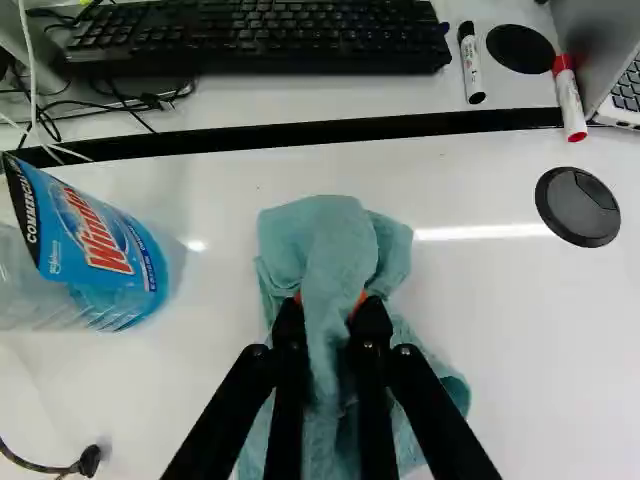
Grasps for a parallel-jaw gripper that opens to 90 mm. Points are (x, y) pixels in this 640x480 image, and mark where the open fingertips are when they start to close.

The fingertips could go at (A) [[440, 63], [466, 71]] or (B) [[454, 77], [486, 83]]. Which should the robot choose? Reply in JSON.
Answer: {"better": "B", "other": "finger_hits_object"}

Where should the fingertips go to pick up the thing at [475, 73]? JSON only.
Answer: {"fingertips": [[452, 63], [481, 65]]}

